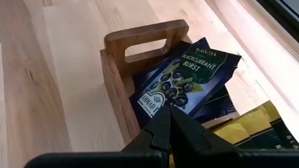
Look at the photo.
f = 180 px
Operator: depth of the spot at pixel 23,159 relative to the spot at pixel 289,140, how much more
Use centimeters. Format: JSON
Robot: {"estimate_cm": 4.1}
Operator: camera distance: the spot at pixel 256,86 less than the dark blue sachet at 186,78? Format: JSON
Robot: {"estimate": false}
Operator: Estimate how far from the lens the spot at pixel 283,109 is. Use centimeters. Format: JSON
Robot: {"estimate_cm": 19.6}
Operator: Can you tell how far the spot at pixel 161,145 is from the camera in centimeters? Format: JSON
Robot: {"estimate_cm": 6.2}
